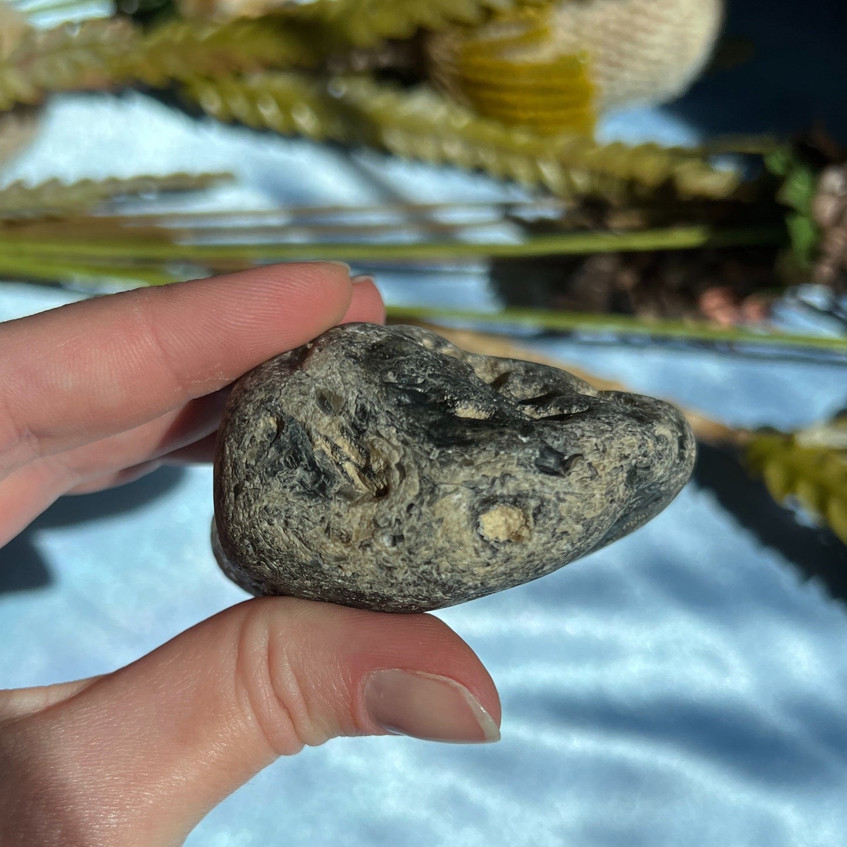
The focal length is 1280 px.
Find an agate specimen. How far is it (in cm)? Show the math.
Pixel: (430, 469)
Endpoints: (217, 479), (691, 459)
Size in the image = sqrt((691 - 217)^2 + (479 - 459)^2) = 474 px
True size ≈ 5.5 cm
Distance from the camera = focal length * true size / size in the image = 1280 * 5.5 / 474 = 14.9 cm
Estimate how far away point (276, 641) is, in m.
0.154
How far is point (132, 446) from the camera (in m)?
0.191
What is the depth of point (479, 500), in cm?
14.2
